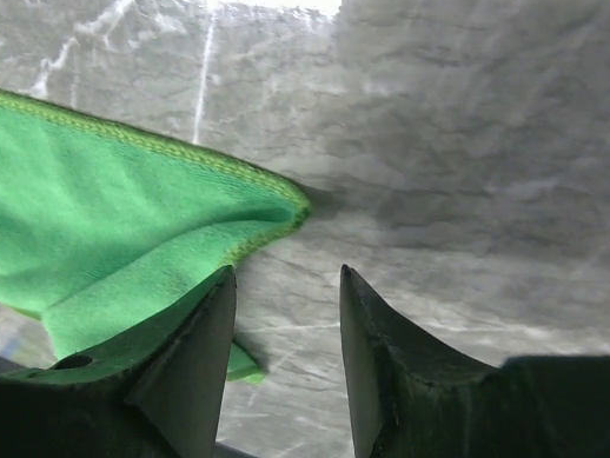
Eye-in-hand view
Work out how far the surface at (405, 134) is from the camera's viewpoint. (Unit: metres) 0.123 m from the camera.
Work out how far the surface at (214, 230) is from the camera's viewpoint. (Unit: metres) 0.171 m from the camera.
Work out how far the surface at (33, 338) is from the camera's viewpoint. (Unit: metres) 0.388 m from the camera.
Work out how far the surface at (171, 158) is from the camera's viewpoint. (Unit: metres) 0.157 m from the camera.
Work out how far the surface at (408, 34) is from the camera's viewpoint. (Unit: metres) 0.104 m from the camera.
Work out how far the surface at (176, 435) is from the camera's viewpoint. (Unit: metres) 0.084 m from the camera.
